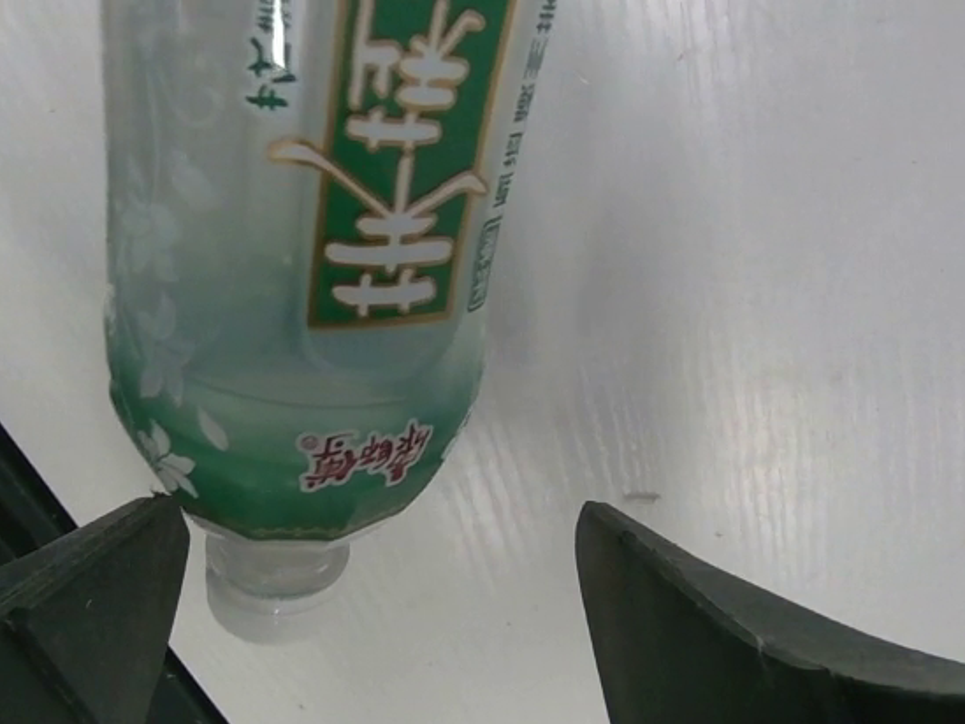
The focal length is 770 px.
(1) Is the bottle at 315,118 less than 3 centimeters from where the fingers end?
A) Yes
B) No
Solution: B) No
